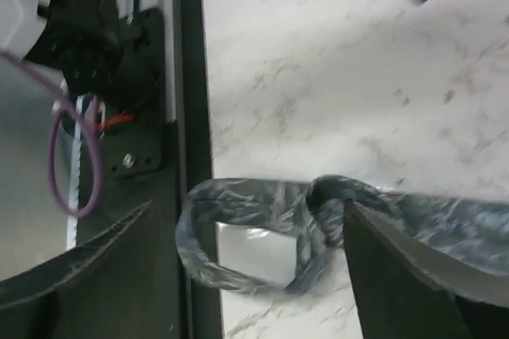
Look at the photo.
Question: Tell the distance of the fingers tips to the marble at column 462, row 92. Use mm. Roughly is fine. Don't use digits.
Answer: two hundred seventy-two millimetres

